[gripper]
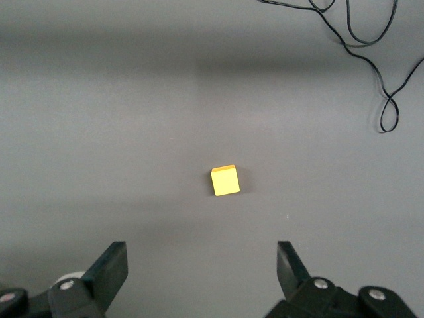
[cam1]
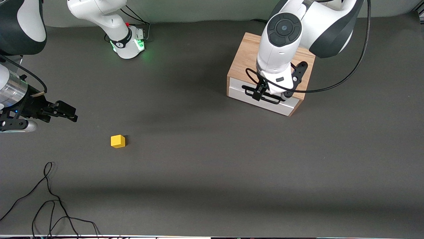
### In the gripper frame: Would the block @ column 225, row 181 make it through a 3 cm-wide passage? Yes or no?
no

